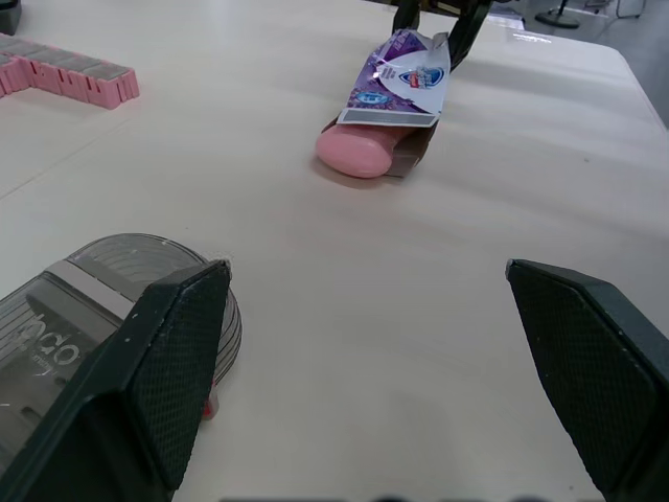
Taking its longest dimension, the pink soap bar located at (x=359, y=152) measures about 5 centimeters.
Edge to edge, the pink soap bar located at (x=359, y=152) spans 3 centimeters.
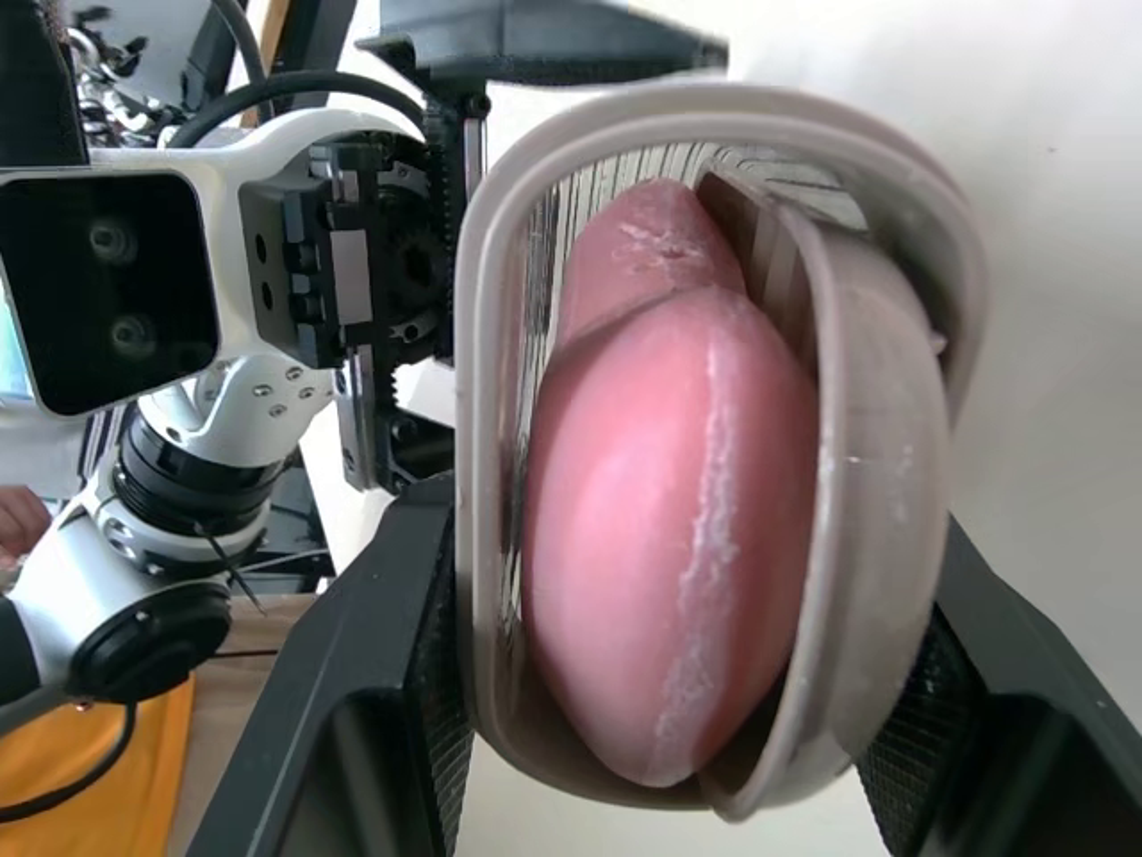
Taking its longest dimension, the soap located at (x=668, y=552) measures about 6 centimeters.
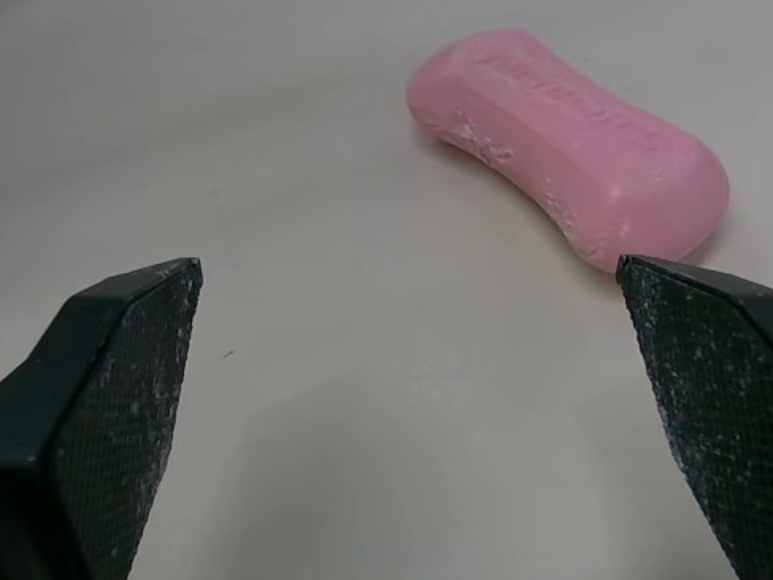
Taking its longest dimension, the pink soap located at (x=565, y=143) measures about 8 centimeters.
